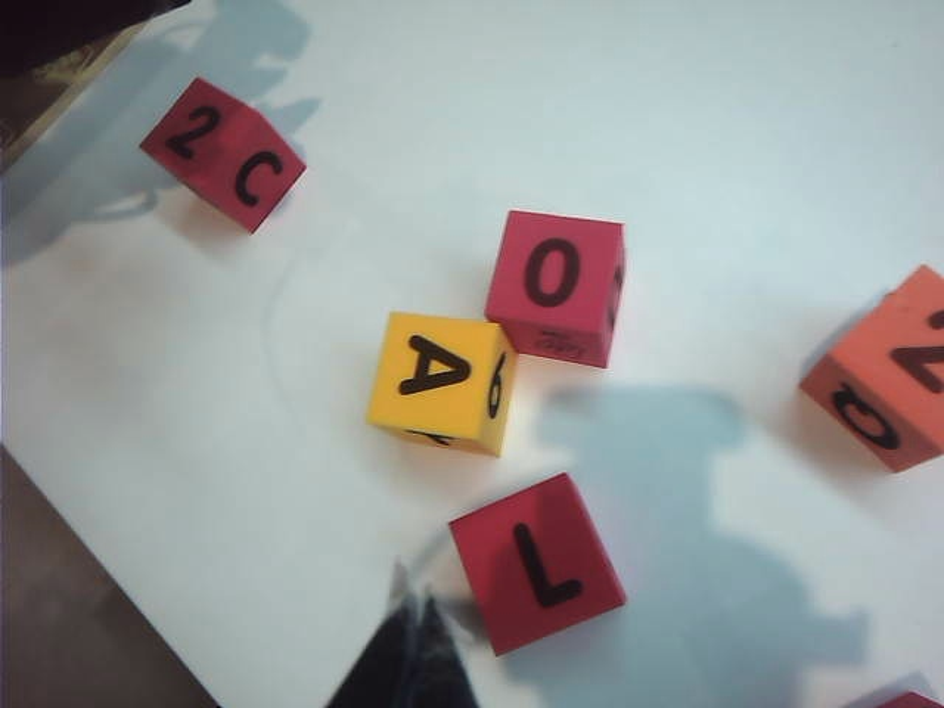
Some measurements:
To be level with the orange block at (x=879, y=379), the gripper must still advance 141 millimetres.
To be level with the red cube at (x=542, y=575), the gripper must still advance 105 millimetres.
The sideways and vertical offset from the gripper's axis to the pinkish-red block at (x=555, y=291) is 36 millimetres right and 43 millimetres down.
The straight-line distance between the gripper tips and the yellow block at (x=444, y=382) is 183 millimetres.
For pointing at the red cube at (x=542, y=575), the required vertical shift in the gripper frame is down.
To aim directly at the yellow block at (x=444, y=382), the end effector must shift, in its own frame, down.
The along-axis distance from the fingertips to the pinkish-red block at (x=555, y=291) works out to 190 millimetres.
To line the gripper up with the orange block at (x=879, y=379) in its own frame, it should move 148 millimetres right and 53 millimetres down.
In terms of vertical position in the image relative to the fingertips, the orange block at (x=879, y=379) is further up.
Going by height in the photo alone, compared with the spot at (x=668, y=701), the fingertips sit higher.
